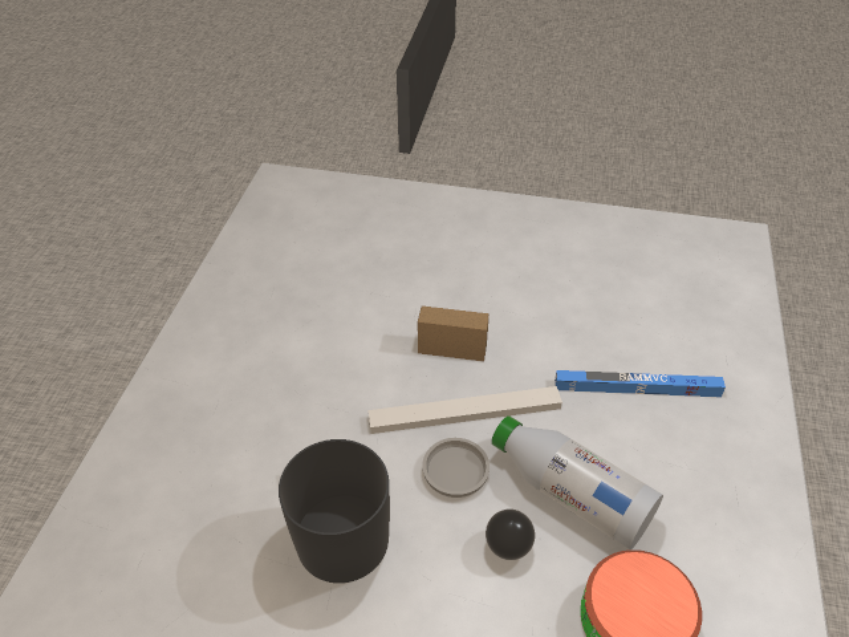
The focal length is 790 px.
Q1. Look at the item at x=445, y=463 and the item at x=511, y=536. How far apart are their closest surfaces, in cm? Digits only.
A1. 3

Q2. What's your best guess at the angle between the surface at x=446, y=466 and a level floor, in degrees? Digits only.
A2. 0

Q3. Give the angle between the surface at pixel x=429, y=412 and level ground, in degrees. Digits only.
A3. 1

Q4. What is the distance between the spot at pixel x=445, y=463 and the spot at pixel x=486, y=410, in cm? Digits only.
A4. 7

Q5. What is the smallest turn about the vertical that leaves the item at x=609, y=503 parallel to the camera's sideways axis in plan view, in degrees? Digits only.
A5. 39

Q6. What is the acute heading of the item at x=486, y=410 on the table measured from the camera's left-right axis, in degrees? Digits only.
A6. 9

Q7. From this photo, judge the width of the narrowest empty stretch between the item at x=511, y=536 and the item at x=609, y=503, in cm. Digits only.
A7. 3

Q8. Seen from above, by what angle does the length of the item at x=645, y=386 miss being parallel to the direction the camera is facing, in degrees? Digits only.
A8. 86

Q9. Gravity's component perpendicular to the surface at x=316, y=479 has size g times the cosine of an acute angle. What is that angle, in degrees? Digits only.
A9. 88

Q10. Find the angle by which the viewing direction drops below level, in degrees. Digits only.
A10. 46

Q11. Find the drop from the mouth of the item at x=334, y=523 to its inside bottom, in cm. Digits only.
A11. 8

